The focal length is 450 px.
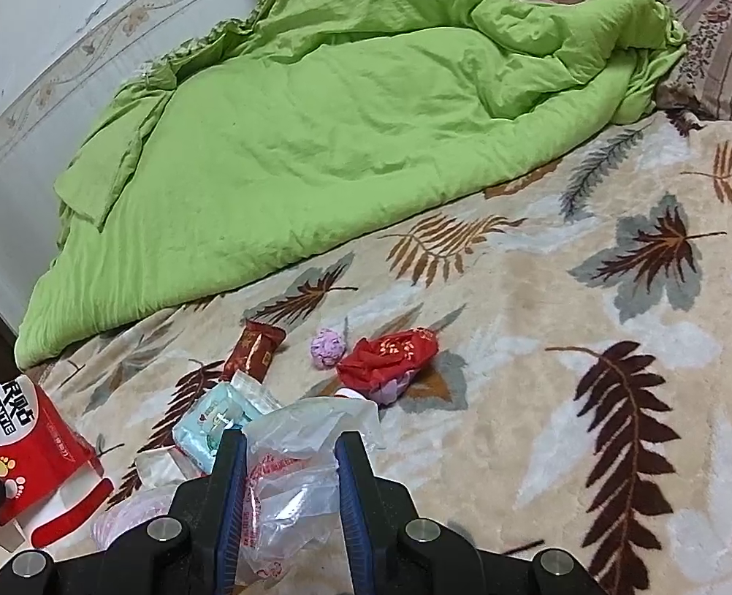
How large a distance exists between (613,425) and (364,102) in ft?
1.790

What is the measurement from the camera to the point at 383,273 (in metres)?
0.456

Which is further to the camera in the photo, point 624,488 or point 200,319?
point 200,319

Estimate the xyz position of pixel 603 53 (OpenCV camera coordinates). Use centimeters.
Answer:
(32.7, -32.0, 47.1)

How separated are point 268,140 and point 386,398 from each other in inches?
18.24

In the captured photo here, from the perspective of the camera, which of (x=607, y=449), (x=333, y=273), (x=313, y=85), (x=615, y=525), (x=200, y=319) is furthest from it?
(x=313, y=85)

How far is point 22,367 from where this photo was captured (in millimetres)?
666

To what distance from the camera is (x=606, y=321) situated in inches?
10.62

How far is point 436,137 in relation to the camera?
1.898 ft

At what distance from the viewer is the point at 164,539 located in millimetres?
64

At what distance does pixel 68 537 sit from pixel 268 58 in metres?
0.796

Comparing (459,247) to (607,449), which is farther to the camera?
(459,247)

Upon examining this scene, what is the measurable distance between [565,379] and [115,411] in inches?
16.62

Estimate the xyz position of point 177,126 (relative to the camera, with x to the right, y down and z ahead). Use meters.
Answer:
(-0.293, -0.282, 0.643)

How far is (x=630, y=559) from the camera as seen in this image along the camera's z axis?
145 millimetres

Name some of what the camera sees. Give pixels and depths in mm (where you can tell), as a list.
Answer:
- teal tissue pack [218, 417]: 272 mm
- small pink ball [326, 348]: 356 mm
- clear plastic bag [294, 479]
- dark red snack wrapper [253, 348]: 385 mm
- crumpled red wrapper [390, 358]: 300 mm

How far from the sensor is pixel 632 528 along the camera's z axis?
0.513 feet

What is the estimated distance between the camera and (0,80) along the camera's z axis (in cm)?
73.2
